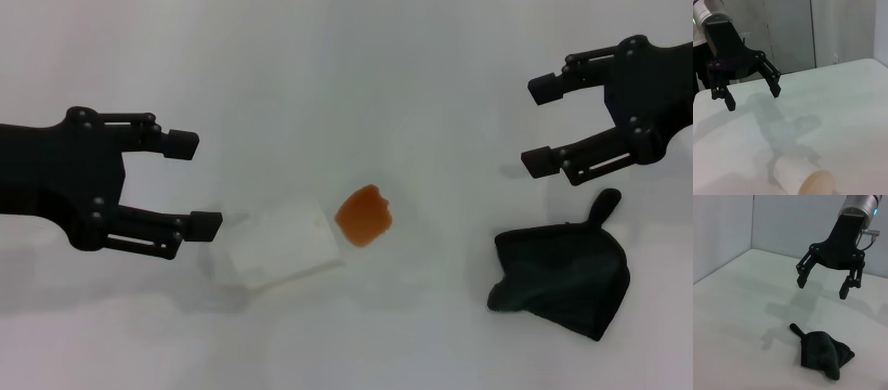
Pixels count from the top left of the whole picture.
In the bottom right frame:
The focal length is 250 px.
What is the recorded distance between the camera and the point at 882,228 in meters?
0.831

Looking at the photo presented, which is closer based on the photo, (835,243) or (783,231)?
(835,243)

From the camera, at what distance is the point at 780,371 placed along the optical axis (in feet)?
1.465

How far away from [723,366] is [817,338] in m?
0.196

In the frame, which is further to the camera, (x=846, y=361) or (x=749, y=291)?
(x=749, y=291)

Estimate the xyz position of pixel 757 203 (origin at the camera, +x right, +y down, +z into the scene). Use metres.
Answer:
(-0.120, -0.322, 0.894)

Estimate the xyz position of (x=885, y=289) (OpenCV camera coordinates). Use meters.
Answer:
(0.303, -0.011, 0.818)

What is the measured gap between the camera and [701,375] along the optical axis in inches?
16.20

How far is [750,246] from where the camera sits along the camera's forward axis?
96.7 centimetres

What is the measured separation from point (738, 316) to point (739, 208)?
1.345ft

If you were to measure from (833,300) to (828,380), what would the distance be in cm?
29.3

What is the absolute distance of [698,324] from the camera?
52.2cm

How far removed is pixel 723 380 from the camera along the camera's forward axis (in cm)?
40.9

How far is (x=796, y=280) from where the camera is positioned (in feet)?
2.554

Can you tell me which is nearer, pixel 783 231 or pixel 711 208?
pixel 711 208

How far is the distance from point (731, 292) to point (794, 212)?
15.64 inches

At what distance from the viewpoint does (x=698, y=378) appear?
0.404m

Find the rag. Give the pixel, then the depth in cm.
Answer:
(824, 354), 47.0 cm
